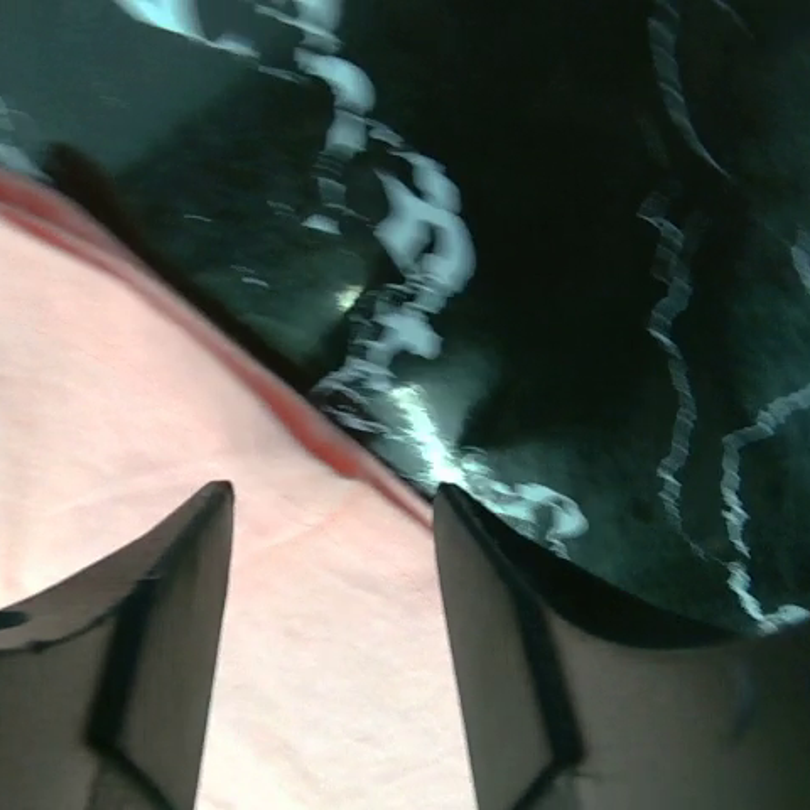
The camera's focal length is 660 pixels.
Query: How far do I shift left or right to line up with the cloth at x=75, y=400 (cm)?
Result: left: 7.2 centimetres
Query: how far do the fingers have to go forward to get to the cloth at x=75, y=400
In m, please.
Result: 0.040 metres
